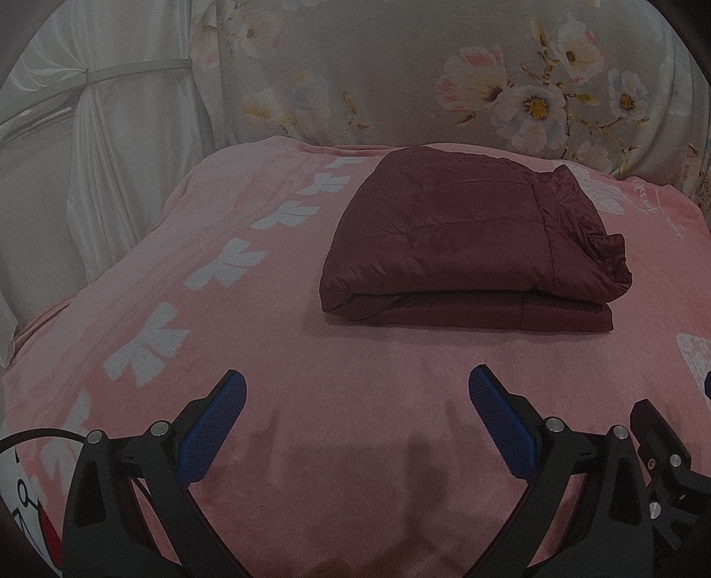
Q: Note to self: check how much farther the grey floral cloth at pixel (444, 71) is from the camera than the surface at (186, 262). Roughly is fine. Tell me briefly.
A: It's 10 cm deeper.
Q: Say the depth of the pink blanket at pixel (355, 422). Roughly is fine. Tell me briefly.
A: Estimated at 14 cm.
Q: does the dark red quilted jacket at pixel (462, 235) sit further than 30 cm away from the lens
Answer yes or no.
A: no
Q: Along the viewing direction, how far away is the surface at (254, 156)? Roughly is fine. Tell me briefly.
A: I'd estimate 61 cm.
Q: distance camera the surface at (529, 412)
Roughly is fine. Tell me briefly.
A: 7 cm, roughly.
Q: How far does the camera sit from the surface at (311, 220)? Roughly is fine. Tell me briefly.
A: 40 cm, roughly.
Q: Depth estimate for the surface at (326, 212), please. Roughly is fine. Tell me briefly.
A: I'd estimate 42 cm.
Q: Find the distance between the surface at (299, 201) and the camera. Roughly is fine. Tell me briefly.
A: It's about 49 cm away.
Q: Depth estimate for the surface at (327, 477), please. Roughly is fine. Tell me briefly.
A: It's 12 cm away.
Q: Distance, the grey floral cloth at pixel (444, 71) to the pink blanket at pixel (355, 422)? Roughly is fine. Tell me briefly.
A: I get 68 cm.
